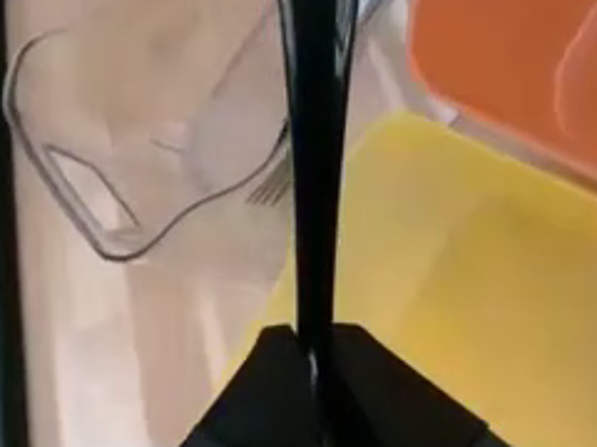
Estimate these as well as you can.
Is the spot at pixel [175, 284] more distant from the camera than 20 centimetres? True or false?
true
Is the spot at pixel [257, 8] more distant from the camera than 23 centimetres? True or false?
true
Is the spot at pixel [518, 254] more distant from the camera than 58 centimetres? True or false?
false
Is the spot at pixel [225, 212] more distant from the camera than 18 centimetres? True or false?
true
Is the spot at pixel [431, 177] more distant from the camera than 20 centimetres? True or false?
true
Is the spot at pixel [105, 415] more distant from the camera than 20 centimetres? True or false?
true
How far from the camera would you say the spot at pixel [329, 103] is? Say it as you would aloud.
eight centimetres
